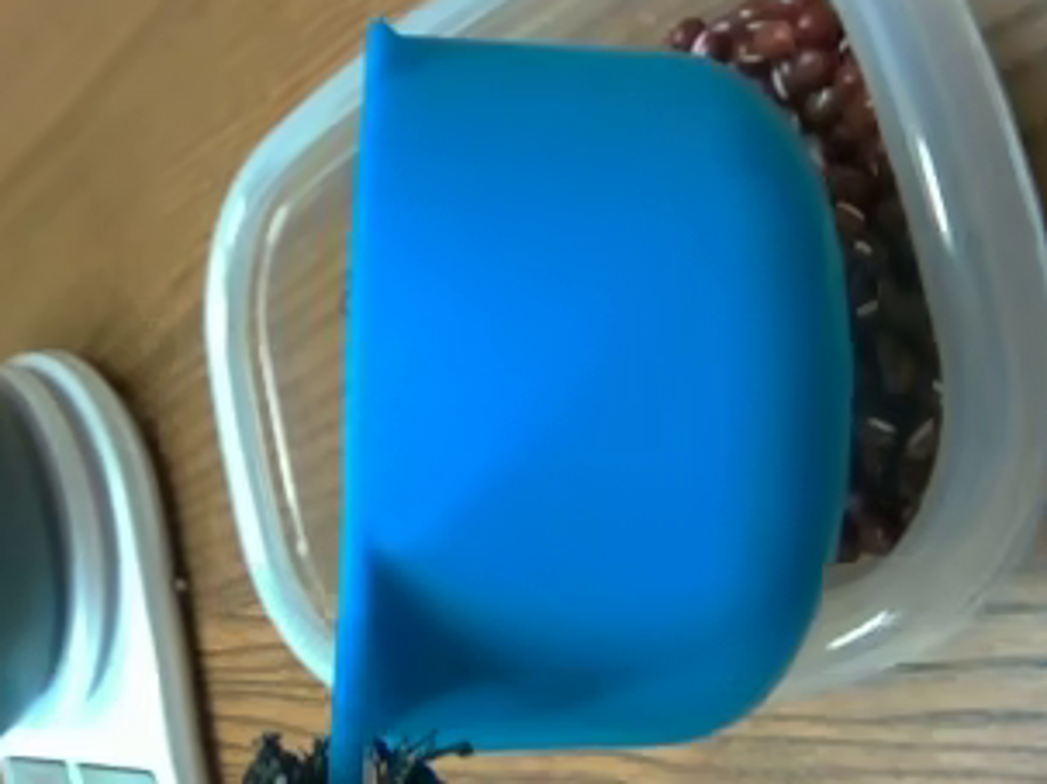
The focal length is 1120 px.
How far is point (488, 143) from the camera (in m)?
0.107
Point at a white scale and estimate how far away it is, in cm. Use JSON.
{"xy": [98, 758], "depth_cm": 41.8}
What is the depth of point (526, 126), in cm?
10.8
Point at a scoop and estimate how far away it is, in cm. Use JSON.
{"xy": [599, 305], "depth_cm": 10.0}
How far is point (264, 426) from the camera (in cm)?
23.9
